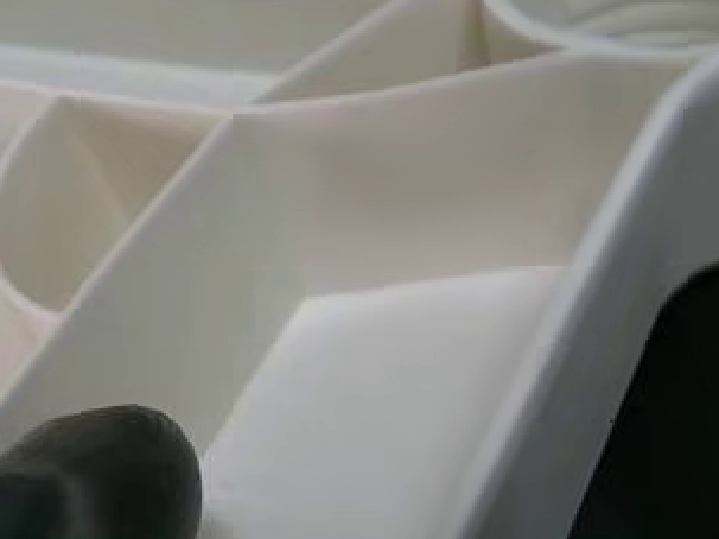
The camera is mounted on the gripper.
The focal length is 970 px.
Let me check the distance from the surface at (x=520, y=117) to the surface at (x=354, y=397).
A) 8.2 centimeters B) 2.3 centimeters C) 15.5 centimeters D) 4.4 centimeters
D

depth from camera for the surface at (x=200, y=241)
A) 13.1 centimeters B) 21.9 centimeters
A

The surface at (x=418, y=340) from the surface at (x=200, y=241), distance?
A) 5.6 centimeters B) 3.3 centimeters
B

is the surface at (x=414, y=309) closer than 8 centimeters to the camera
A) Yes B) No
B

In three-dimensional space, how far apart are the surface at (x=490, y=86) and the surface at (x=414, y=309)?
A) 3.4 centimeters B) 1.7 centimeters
A

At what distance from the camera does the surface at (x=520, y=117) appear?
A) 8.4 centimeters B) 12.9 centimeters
B

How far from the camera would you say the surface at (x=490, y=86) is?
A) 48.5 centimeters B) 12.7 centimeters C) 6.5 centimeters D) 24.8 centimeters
B

